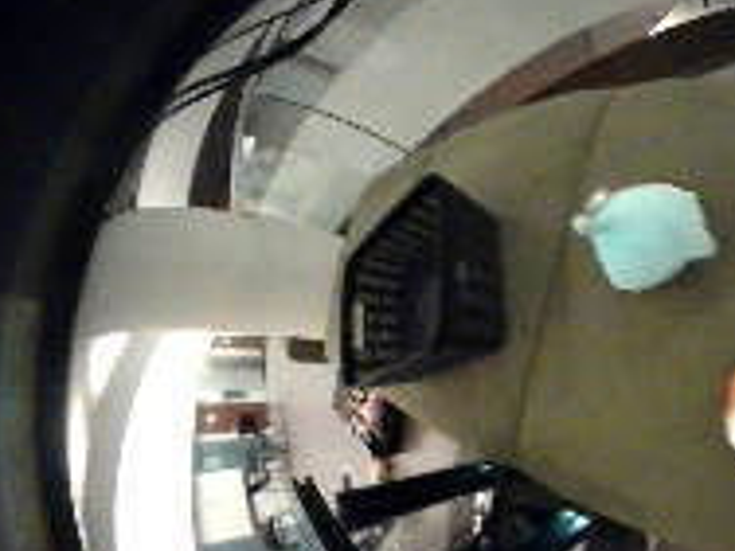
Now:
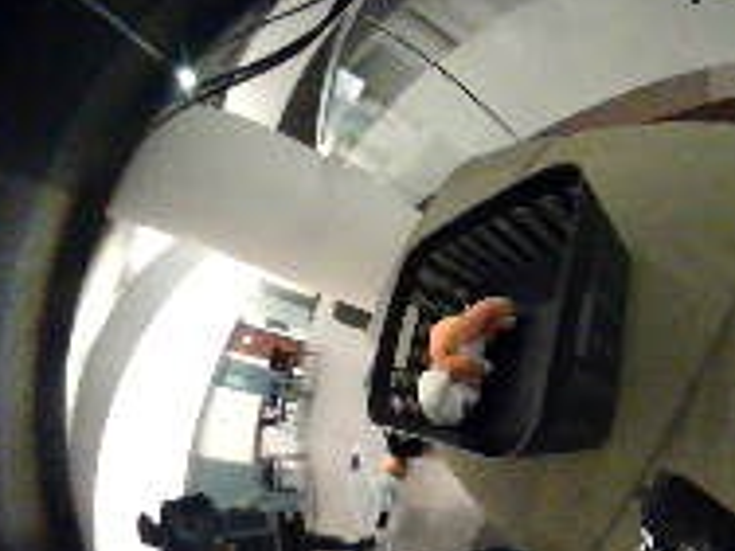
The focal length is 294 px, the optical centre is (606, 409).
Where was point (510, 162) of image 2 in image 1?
[405, 171]
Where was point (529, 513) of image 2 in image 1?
[468, 415]
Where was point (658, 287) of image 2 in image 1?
[519, 232]
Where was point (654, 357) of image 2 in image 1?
[524, 277]
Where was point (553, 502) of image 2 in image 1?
[485, 400]
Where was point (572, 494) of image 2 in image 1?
[496, 388]
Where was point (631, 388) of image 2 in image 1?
[514, 303]
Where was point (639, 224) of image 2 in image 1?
[502, 194]
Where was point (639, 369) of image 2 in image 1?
[516, 288]
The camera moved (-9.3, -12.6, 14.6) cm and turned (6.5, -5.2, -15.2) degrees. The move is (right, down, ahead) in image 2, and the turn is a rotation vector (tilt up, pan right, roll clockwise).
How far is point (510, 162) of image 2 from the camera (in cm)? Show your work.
In image 1: (405, 171)
Lens distortion: too large to triangulate
Depth by eye ≈ 60.7 cm
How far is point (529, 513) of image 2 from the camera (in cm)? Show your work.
In image 1: (468, 415)
Lens distortion: too large to triangulate
Depth by eye ≈ 37.8 cm
